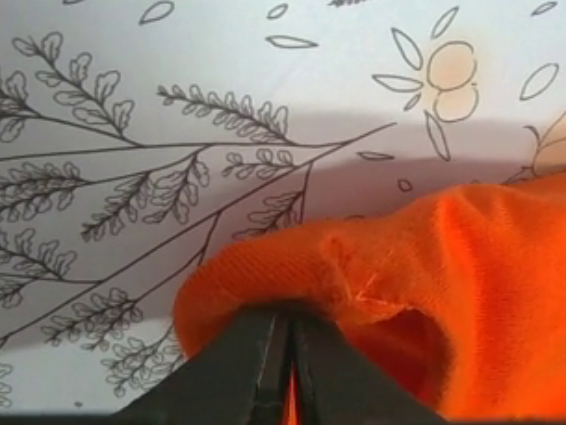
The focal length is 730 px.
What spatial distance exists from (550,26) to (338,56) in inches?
1.74

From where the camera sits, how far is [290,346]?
11.0 centimetres

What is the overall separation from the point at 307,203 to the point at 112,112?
0.141ft

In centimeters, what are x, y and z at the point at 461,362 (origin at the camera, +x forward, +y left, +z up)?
(14.9, -3.7, -3.1)

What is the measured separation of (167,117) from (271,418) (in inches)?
2.48

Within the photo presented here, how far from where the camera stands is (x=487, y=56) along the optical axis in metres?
0.140

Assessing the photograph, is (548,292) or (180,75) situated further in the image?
(548,292)

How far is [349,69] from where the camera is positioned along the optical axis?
13.3 cm

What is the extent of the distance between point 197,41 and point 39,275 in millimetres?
53

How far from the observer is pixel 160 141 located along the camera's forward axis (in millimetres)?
129

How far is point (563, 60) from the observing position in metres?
0.146

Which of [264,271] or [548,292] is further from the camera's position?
[548,292]

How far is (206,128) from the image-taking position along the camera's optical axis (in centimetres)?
13.1

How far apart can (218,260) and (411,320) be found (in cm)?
4.2

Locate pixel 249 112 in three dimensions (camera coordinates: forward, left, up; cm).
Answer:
(13.1, 0.6, 1.8)

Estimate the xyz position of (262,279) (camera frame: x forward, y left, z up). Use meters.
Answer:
(0.128, 0.004, -0.012)

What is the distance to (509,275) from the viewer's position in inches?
5.67

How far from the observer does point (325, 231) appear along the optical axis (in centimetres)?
13.4

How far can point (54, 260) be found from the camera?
0.445 feet

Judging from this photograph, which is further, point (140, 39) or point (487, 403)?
point (487, 403)
